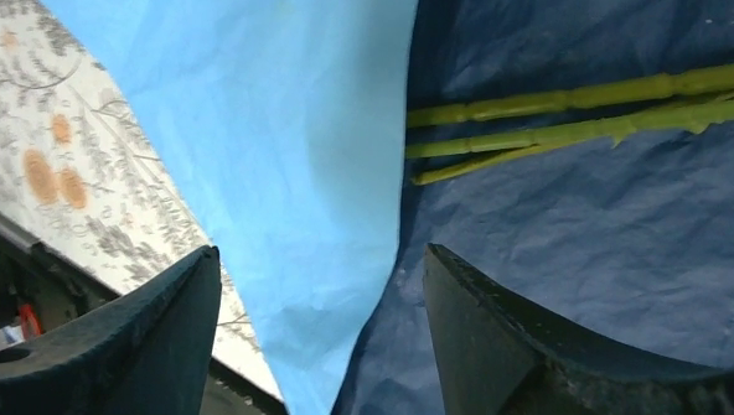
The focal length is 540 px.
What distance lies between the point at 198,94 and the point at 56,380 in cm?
17.2

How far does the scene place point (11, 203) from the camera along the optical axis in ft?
1.258

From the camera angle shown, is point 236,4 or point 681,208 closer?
point 681,208

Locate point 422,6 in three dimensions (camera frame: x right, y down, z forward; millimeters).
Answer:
(18, -65, 174)

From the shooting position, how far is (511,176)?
17.7cm

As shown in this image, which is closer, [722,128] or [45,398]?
[45,398]

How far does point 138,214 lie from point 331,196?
15.6 centimetres

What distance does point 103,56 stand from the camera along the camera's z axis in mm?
241

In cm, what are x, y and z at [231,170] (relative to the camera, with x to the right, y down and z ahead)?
(-5.9, -1.6, 22.7)

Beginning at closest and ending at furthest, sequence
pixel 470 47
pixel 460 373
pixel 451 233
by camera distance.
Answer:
pixel 460 373
pixel 470 47
pixel 451 233

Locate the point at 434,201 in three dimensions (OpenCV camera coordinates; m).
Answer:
(0.024, -0.002, 0.196)

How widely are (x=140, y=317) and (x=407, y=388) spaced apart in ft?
0.524

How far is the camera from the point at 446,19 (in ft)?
0.562

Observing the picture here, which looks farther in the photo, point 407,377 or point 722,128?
point 407,377

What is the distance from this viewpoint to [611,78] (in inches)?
5.95

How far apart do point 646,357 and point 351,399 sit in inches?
7.36

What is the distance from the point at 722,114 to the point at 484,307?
0.081 meters

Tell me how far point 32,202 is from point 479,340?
37.3 centimetres

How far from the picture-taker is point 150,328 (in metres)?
0.089

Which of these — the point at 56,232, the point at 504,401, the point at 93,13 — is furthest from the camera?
the point at 56,232

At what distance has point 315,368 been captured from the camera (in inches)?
8.92

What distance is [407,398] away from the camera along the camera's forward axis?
0.229m

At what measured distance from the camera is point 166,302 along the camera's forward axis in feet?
0.319
